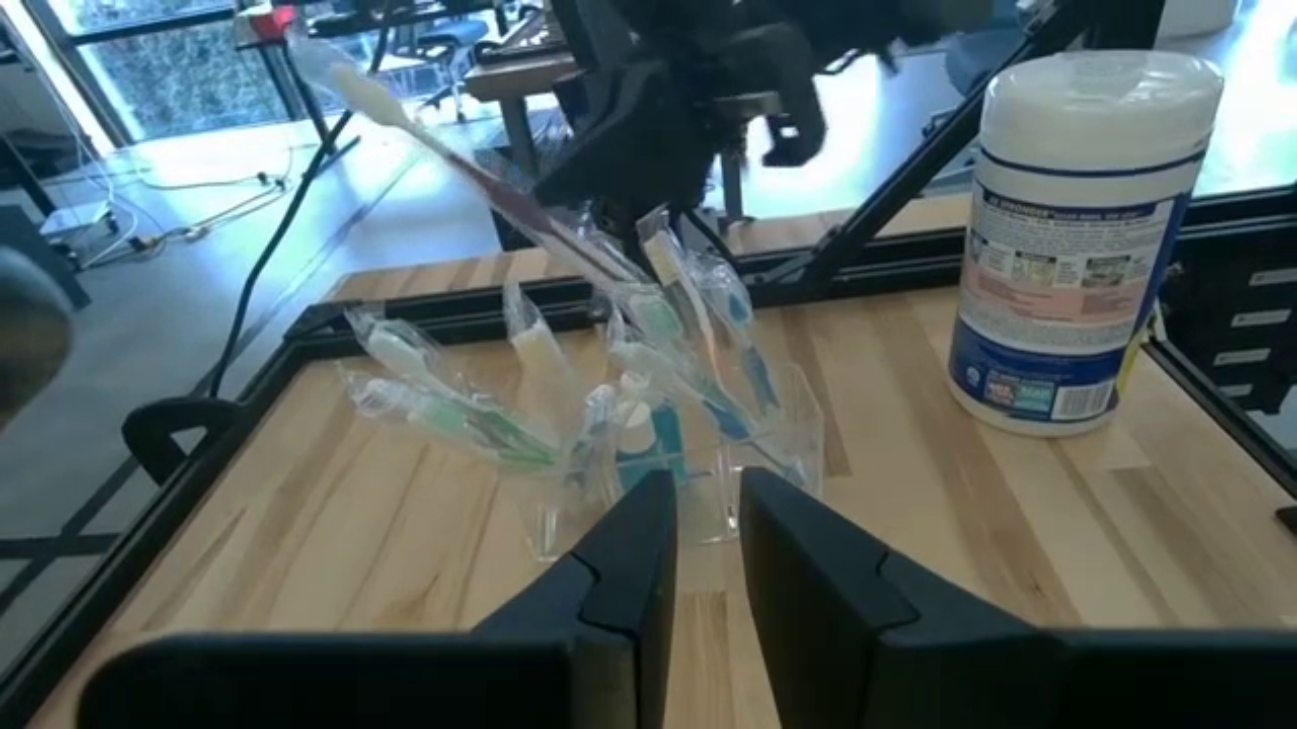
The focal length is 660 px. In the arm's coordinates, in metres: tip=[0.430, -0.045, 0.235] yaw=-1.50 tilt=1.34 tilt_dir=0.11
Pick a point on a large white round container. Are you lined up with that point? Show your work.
Large white round container: pixel (1097, 114)
Where the gripper would land if lowered vertically: below the picture
Offset right in the picture ≈ 0.200 m
Offset up in the picture ≈ 0.246 m
Picture right, in the arm's axes = (cos(yaw), sin(yaw)) = (cos(-1.50), sin(-1.50)) = (0.071, -0.997)
Picture up, in the arm's axes = (-sin(yaw), cos(yaw)) = (0.997, 0.071)
Move = offset right × picture right + offset up × picture up = 0.200 × (0.071, -0.997) + 0.246 × (0.997, 0.071) = (0.259, -0.182) m
Target = tip + move = (0.430, -0.045) + (0.259, -0.182) = (0.689, -0.227) m
Length of the move = √(0.259² + (-0.182)²) = 0.317 m
Lined up (within 0.02 m)? 0.317 ≥ 0.02, so no
